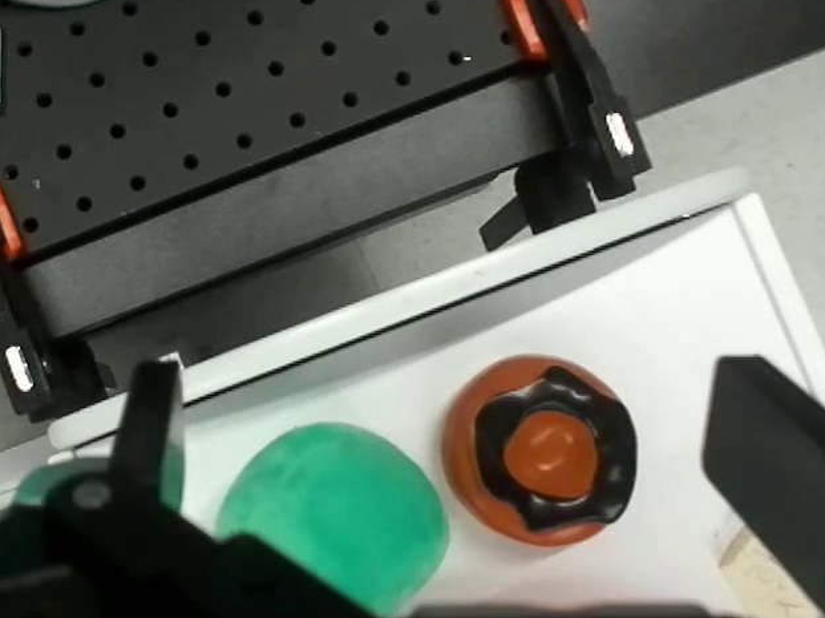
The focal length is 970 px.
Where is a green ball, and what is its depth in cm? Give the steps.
Pixel: (334, 509)
Endpoints: (248, 461), (443, 557)
Size in the image = √((443 - 248)² + (557 - 461)²) = 217 px
Physical size ≈ 6.2 cm
Distance = focal length · physical size / size in the image = 970 · 6.2 / 217 = 27.7 cm
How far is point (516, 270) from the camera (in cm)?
27.9
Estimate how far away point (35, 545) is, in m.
0.112
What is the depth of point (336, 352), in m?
0.330
